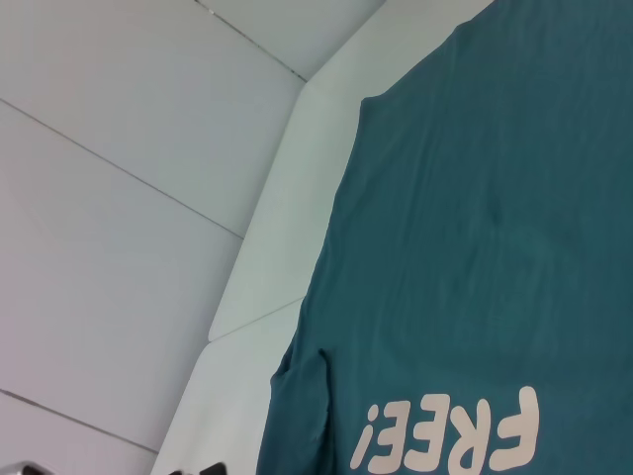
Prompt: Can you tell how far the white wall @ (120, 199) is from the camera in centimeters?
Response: 96.9

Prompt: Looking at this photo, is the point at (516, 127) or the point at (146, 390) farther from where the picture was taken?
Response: point at (146, 390)

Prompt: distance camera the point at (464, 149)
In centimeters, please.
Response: 55.8

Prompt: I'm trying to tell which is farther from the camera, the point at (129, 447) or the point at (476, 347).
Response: point at (129, 447)

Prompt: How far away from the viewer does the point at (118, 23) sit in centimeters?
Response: 104.3

